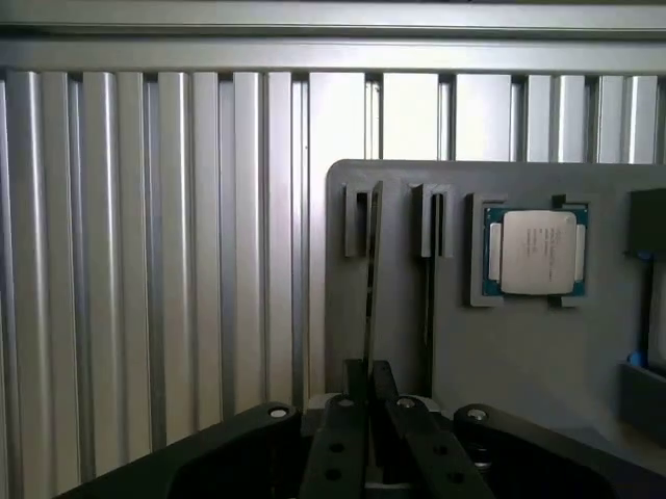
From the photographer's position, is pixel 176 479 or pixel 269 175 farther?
pixel 269 175

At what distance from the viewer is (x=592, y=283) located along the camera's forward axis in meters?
0.207

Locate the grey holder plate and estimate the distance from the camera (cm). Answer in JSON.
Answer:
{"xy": [395, 322], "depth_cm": 21.6}

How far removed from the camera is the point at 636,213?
0.686 ft

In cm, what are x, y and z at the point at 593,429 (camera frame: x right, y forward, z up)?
(14.3, 22.1, -9.6)

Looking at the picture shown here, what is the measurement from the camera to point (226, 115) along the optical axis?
0.221 m

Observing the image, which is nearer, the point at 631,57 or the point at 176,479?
the point at 176,479

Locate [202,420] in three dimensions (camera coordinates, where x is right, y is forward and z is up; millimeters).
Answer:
(-71, 224, -92)

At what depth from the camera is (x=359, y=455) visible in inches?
3.25

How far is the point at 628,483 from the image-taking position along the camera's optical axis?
2.86 inches

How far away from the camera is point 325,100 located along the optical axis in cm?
21.9

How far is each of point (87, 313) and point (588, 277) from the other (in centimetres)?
26.6

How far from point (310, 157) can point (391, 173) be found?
4.4 centimetres

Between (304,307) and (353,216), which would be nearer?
(353,216)

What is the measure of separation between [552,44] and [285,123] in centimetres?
15.1

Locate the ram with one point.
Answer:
[372, 276]

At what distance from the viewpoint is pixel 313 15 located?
214mm

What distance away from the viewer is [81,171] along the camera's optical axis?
22.0cm

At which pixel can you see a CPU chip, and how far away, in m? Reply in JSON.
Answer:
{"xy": [536, 250], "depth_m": 0.203}

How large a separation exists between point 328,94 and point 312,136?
24 mm
